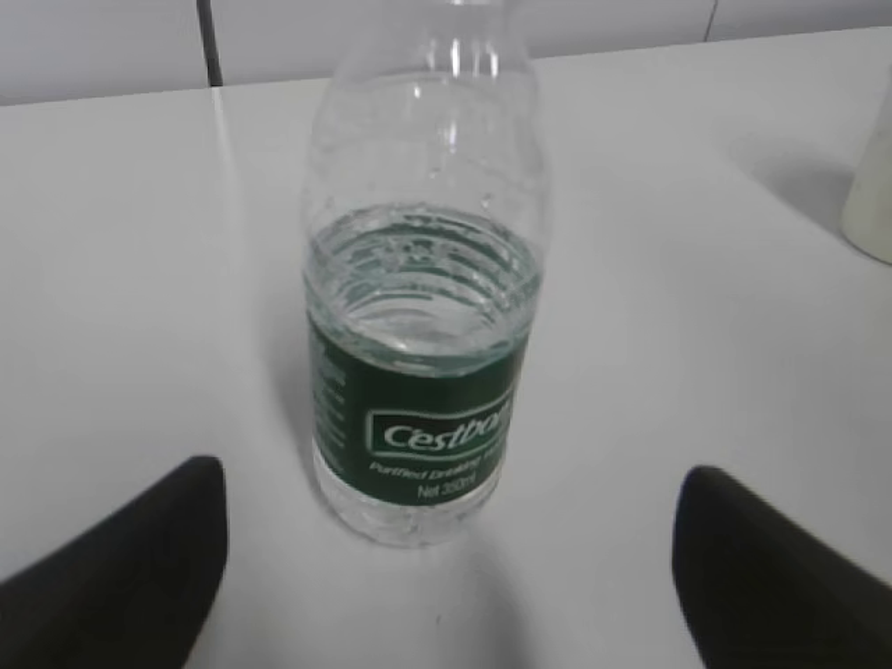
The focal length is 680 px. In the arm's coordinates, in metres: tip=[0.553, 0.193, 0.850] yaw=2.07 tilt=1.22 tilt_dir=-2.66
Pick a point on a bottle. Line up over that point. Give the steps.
Bottle: pixel (425, 308)
Spot straight below the gripper: below the image
Offset right in the image ≈ -0.007 m
Offset up in the image ≈ 0.046 m
Image right, in the arm's axes = (cos(yaw), sin(yaw)) = (cos(2.07), sin(2.07)) = (-0.479, 0.878)
Image up, in the arm's axes = (-sin(yaw), cos(yaw)) = (-0.878, -0.479)
Move = offset right · image right + offset up · image up = -0.007 · (-0.479, 0.878) + 0.046 · (-0.878, -0.479) = (-0.037, -0.028) m
New position = tip + move = (0.553, 0.193) + (-0.037, -0.028) = (0.516, 0.165) m
Length of the move = √((-0.037)² + (-0.028)²) = 0.046 m
Already lined up (within 0.02 m)? 0.046 ≥ 0.02, so no
